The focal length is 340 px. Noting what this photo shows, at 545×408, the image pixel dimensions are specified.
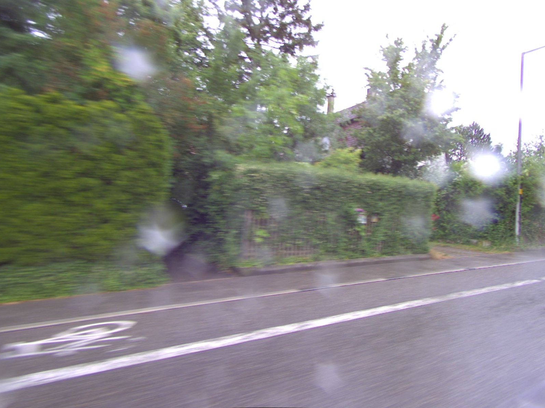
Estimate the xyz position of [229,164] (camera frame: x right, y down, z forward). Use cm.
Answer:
(-102, -90, 795)

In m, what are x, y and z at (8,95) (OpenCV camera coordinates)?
(-4.24, -1.67, 5.37)

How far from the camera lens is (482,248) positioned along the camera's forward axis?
44.1ft

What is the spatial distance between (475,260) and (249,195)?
7209 millimetres

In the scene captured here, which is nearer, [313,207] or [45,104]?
[45,104]

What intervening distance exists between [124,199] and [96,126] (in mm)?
1310

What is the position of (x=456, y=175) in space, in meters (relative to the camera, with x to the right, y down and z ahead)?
(8.39, -1.23, 15.38)

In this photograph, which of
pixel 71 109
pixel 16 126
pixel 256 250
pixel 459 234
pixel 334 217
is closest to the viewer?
pixel 16 126

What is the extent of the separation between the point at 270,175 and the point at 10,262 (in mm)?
4891

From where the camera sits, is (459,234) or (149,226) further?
(459,234)

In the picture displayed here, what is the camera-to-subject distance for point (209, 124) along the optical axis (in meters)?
9.52

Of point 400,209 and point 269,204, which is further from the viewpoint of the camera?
point 400,209

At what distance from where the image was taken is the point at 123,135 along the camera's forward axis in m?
6.00

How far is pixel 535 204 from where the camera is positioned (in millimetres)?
14468

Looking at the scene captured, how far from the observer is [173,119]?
8.10m

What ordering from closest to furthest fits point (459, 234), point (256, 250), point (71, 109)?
point (71, 109) < point (256, 250) < point (459, 234)

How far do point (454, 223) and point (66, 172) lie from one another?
15272mm

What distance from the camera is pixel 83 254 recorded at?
224 inches

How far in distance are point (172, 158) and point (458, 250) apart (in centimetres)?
1073

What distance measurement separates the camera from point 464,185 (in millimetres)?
14826

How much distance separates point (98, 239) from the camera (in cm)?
575

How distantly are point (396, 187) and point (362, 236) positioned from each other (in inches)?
70.9

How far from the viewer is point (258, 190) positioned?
299 inches
